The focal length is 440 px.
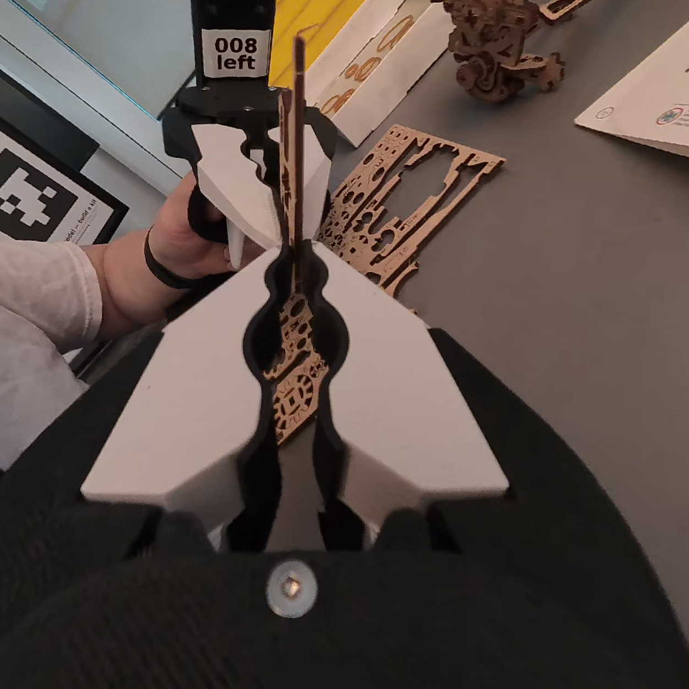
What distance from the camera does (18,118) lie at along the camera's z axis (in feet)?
3.630

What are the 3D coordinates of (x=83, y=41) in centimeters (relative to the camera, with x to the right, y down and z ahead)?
(-149.5, -172.8, 215.1)

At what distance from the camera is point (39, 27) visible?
6.605 ft

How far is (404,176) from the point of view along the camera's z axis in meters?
0.278

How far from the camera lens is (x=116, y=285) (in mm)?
399

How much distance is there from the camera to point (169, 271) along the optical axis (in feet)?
1.092

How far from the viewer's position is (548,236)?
0.183 metres

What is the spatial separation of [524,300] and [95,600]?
0.165 meters

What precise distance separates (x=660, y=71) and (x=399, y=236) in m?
0.129

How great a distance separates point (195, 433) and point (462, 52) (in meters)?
0.257

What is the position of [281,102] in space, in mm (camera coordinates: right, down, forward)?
(-22, -86, 143)

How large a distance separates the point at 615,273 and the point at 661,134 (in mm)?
55

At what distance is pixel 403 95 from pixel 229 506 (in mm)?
345

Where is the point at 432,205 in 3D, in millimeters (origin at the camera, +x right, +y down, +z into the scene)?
(46, -77, 237)

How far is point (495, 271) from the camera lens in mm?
193

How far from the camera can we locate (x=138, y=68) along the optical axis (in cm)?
229.9

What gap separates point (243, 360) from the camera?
8.7cm
